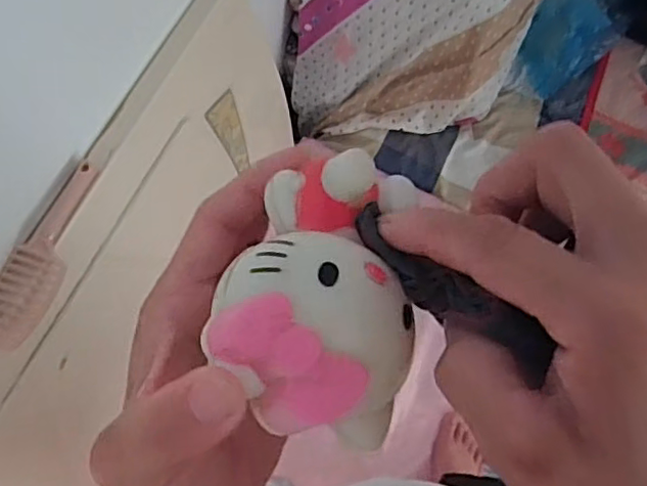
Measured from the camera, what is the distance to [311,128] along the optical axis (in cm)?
159.5

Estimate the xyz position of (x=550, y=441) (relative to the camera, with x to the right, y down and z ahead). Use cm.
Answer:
(5.8, 4.9, 16.5)

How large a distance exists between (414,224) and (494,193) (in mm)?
28

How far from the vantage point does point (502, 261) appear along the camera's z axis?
0.572 feet

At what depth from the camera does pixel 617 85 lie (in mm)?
1607

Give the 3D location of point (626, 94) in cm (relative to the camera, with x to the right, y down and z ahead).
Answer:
(78.6, -39.0, 160.2)

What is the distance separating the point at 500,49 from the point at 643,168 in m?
0.47

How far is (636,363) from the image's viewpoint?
0.15 meters

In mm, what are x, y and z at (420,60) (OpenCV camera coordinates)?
(210, -395, 1321)

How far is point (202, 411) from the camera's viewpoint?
7.01 inches

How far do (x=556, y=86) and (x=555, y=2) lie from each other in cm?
20.3

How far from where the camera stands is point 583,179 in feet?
0.58

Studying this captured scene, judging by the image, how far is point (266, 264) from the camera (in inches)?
7.55

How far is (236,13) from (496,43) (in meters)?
0.60

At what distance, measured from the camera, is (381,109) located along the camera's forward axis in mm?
1463

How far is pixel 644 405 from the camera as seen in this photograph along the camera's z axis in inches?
6.13
